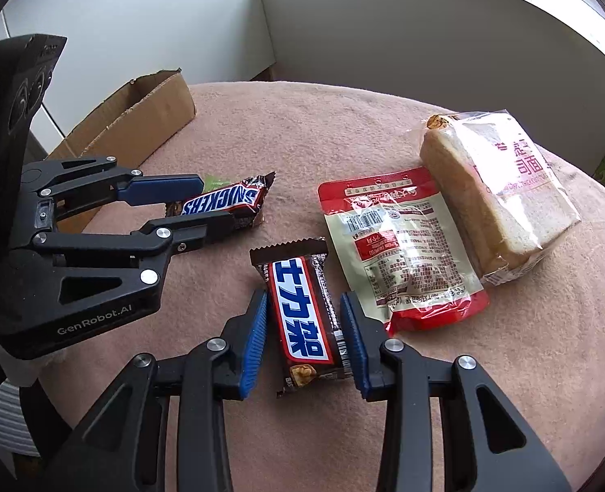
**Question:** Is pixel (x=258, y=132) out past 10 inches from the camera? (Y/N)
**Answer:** N

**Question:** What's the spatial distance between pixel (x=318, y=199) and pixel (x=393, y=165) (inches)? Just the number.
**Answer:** 2.5

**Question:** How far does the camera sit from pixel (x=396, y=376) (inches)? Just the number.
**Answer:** 2.6

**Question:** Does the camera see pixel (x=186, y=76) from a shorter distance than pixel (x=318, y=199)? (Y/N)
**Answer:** N

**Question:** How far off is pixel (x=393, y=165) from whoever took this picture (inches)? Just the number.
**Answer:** 6.7

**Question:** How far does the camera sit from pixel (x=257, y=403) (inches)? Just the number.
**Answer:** 4.1

